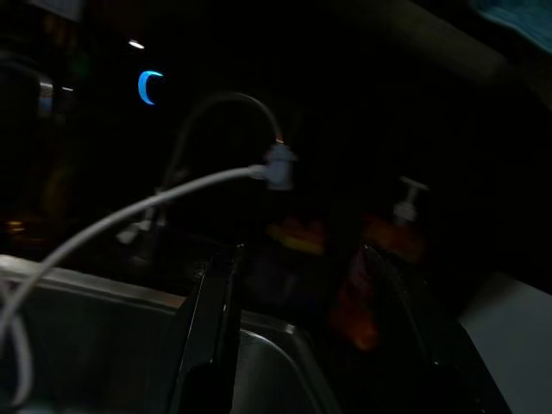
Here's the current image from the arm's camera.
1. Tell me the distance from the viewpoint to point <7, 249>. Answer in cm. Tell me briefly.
46 cm, roughly.
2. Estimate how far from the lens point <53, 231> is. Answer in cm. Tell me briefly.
Point <53, 231> sits about 50 cm away.
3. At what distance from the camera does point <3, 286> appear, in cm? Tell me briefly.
It's about 44 cm away.
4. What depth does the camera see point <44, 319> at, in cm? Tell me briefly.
Around 46 cm.
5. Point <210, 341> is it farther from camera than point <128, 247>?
no
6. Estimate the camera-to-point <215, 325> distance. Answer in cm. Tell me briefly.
7 cm, roughly.
